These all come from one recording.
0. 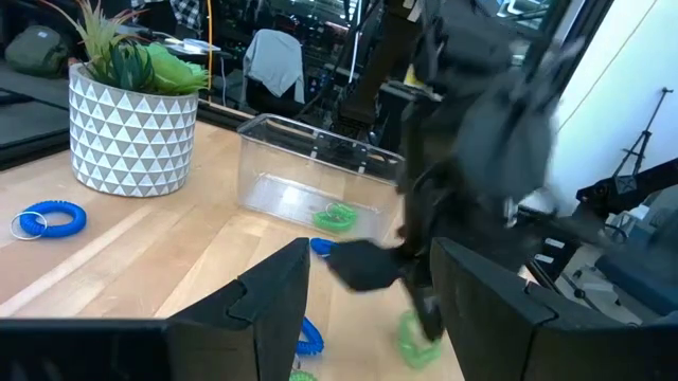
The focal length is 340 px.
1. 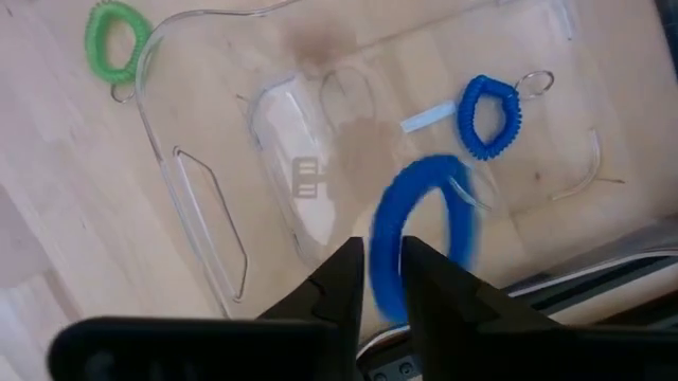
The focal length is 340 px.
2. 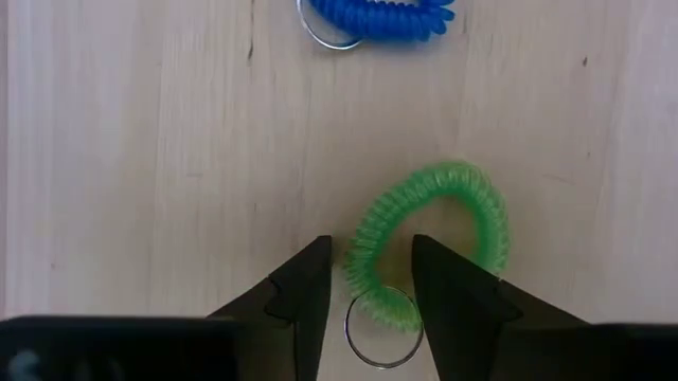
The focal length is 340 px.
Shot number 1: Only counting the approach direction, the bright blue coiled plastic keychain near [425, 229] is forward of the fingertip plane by 13.3 cm.
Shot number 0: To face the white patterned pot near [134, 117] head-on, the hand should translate 23.2 cm to the left and 1.0 cm up.
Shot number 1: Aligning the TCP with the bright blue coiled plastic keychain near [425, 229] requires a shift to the right.
